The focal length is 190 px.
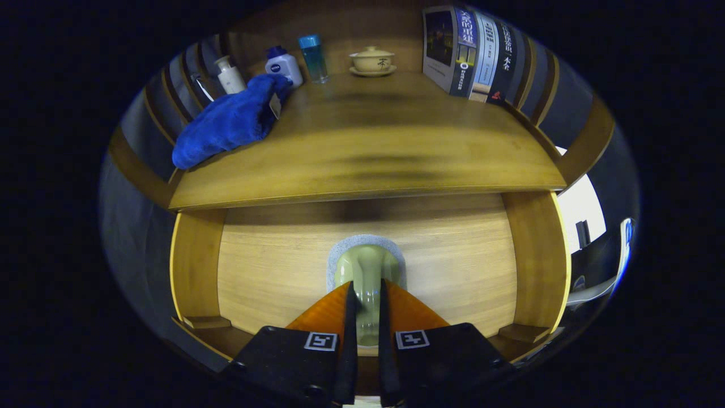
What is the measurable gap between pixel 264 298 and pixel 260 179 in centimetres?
19.1

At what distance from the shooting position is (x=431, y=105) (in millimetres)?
200

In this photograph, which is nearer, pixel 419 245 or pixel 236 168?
pixel 236 168

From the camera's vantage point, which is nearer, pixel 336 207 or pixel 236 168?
pixel 236 168

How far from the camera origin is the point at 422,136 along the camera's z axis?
0.553 feet

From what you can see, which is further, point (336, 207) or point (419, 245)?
point (336, 207)

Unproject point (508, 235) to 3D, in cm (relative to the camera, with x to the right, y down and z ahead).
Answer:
(21.8, 4.2, 22.5)

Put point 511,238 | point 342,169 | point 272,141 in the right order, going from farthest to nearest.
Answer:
1. point 511,238
2. point 272,141
3. point 342,169

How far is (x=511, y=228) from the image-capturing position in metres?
0.226

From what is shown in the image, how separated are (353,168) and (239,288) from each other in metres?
0.268

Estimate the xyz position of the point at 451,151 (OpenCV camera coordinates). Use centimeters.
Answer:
(8.0, -6.7, 15.7)

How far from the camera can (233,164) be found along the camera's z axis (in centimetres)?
17.8

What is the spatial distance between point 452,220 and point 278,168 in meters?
0.231

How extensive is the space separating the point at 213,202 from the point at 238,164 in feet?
0.195

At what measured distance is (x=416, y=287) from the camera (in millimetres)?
208

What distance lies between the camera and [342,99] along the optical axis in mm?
222

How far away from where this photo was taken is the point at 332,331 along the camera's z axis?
0.071 meters

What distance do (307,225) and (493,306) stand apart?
30.1 centimetres

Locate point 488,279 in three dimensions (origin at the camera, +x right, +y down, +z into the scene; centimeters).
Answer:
(16.7, 10.7, 20.1)

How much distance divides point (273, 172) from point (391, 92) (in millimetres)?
216

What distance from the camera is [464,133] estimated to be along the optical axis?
0.554 ft

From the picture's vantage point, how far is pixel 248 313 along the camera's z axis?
0.197 meters

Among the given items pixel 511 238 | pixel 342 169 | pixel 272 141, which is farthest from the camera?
pixel 511 238
